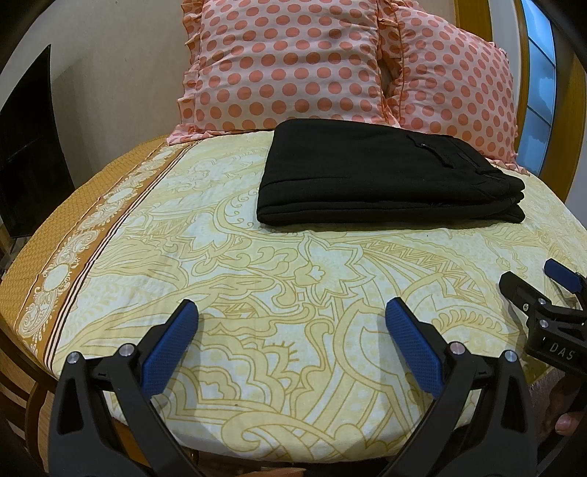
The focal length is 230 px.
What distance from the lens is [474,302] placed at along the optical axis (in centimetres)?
11.0

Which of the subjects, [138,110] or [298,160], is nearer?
[298,160]

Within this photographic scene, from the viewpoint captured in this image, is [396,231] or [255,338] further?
[396,231]

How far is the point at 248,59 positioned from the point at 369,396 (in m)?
0.517

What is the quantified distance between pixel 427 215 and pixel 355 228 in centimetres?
6.6

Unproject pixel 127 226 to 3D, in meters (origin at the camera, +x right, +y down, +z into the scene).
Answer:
(-0.164, -0.014, 0.182)

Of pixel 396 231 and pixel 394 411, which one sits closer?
pixel 394 411

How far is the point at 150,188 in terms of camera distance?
24.3cm

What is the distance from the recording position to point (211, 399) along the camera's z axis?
8.1cm

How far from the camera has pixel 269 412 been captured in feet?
0.255

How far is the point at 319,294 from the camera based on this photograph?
127mm

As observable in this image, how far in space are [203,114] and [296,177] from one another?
14.18 inches

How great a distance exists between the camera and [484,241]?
15.7cm

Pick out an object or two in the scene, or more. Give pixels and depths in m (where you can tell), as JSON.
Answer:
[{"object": "dark screen", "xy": [26, 154]}, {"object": "yellow patterned bed sheet", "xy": [257, 264], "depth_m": 0.146}]

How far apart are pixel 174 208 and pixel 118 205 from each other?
0.336 ft

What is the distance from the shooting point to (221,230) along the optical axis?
0.174 metres

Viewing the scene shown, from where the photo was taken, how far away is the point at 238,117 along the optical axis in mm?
396

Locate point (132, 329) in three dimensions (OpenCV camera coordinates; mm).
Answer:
(-96, 53, 103)
